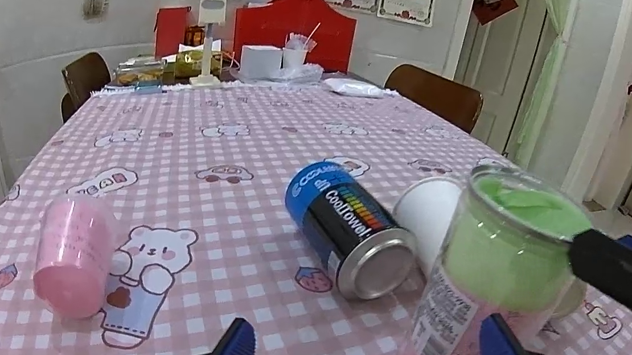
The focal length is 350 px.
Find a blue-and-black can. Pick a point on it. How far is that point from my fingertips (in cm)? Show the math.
Where the fingertips would meet: at (363, 319), depth ≈ 13.1 cm
Blue-and-black can: at (364, 250), depth ≈ 22.2 cm
Ahead = object depth - fingertip depth = 22.2 - 13.1 = 9.1 cm
Right of the fingertips ≈ 0.0 cm
Down from the fingertips ≈ -2.1 cm
Total distance = √(ahead² + right² + down²) = √(9.1² + 0.0² + (-2.1)²) = 9.3 cm
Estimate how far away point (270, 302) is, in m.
0.238
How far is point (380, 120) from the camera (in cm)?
68.8
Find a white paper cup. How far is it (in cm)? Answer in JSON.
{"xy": [424, 209], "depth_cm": 28.5}
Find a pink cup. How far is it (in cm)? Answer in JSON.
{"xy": [79, 229], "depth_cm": 17.6}
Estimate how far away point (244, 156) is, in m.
0.430
